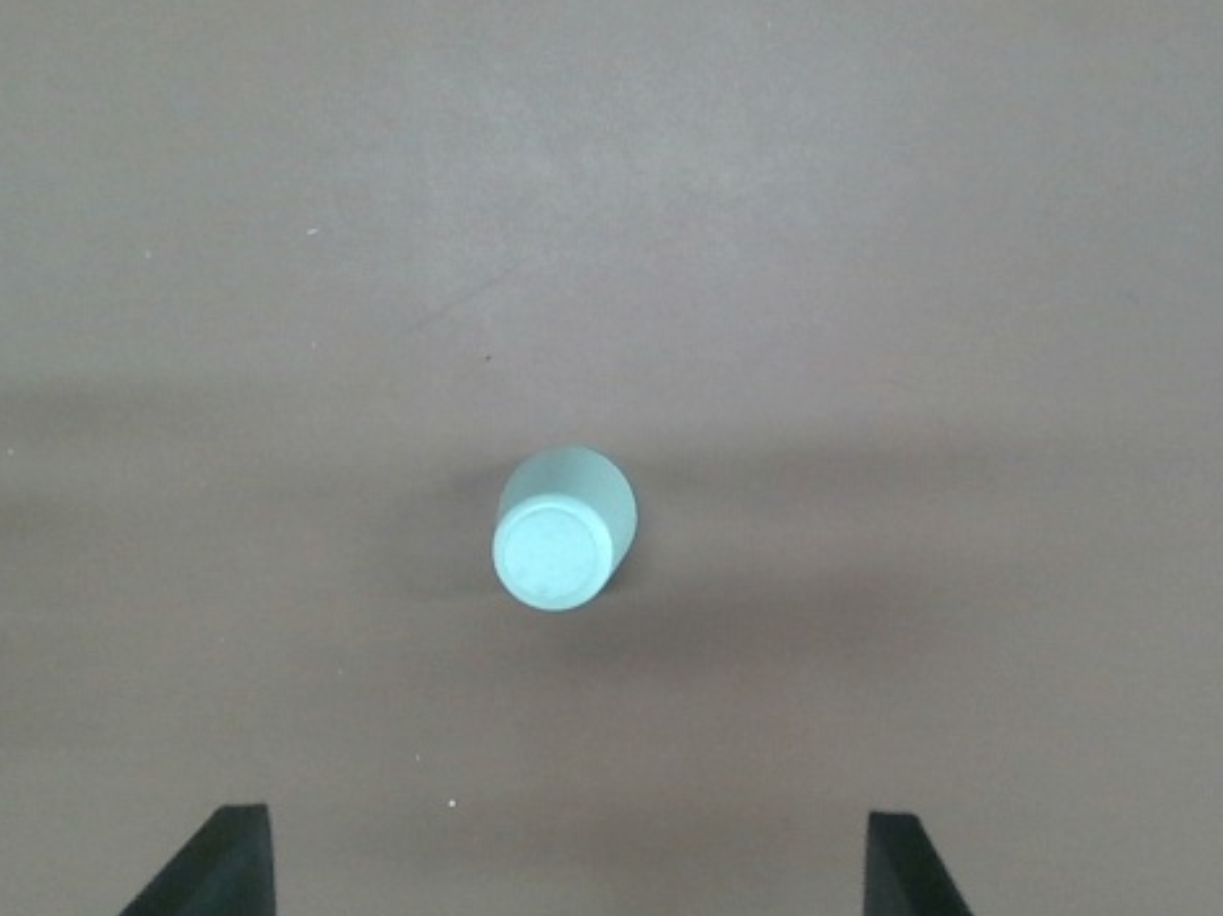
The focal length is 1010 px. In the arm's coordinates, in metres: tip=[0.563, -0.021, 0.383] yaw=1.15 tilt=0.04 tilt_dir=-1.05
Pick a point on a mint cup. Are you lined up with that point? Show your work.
Mint cup: pixel (568, 529)
Where the gripper would land: (635, 476)
Gap right in the image ≈ -0.028 m
Gap up in the image ≈ -0.009 m
Image right, in the arm's axes = (cos(yaw), sin(yaw)) = (cos(1.15), sin(1.15)) = (0.408, 0.913)
Image up, in the arm's axes = (-sin(yaw), cos(yaw)) = (-0.913, 0.408)
Move = gap right × image right + gap up × image up = -0.028 × (0.408, 0.913) + (-0.009) × (-0.913, 0.408) = (-0.003, -0.029) m
New position = tip + move = (0.563, -0.021) + (-0.003, -0.029) = (0.560, -0.050) m
Length of the move = √((-0.003)² + (-0.029)²) = 0.029 m
Lined up (within 0.02 m)? 0.029 ≥ 0.02, so no
